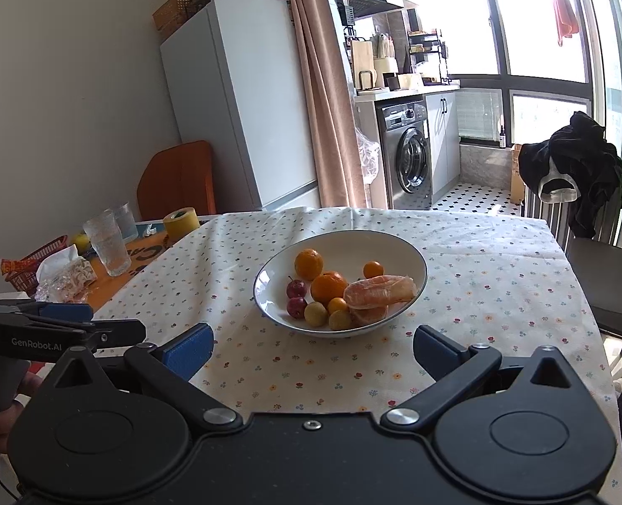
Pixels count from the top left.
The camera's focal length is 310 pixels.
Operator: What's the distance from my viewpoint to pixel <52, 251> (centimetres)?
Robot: 63 centimeters
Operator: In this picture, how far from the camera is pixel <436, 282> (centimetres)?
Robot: 38 centimeters
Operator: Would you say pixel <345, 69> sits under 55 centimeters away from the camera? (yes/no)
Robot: no
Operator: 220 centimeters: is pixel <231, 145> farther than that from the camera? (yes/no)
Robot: no
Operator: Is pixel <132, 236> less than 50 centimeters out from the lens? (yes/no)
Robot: no
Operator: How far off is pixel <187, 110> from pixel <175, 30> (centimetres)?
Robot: 40 centimeters
